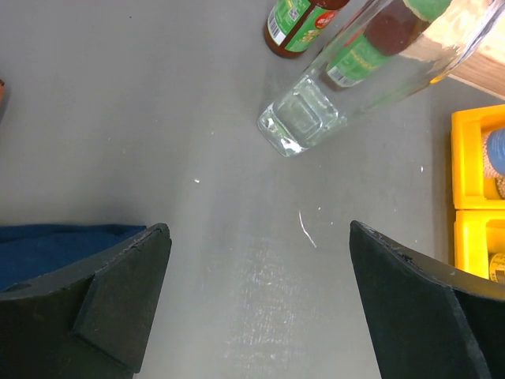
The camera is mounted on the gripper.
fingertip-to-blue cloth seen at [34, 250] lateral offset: left by 6.2 in
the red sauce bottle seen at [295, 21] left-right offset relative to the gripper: right by 1.3 in
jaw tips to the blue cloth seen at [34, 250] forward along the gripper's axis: 0.9 in
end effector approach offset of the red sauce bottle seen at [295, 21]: 8.6 in
